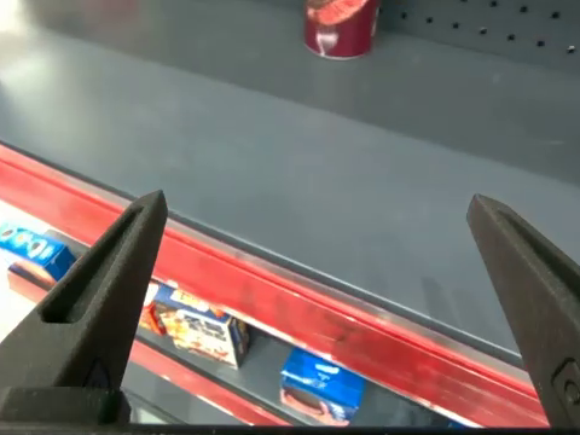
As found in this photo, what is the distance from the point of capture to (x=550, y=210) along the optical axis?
0.283 m

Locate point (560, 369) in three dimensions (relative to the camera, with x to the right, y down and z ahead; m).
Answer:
(0.057, 0.032, 0.082)

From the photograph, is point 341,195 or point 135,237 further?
point 341,195

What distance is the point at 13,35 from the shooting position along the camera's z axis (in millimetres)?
388

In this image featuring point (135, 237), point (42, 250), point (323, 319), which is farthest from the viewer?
point (42, 250)

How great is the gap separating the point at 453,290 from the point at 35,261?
1.999 feet

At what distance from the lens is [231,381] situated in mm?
554

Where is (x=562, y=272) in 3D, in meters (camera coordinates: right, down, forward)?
(0.063, 0.013, 0.090)

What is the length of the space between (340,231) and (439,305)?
76 mm

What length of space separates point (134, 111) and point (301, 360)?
13.08 inches

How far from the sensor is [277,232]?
0.258 metres

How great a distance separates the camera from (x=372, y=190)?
0.937 ft

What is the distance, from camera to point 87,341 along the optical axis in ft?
0.243

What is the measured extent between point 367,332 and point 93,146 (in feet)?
0.784

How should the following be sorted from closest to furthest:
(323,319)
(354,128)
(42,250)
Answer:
(323,319)
(354,128)
(42,250)

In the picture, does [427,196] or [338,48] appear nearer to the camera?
[427,196]

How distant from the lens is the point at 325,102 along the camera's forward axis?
0.342 m

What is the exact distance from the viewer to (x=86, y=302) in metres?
0.084

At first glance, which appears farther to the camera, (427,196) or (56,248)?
(56,248)

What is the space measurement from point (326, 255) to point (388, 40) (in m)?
0.271

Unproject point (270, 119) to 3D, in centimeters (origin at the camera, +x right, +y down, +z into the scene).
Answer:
(-1.6, -8.1, 32.6)

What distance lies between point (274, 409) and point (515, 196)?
0.419 metres

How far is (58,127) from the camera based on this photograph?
1.013ft
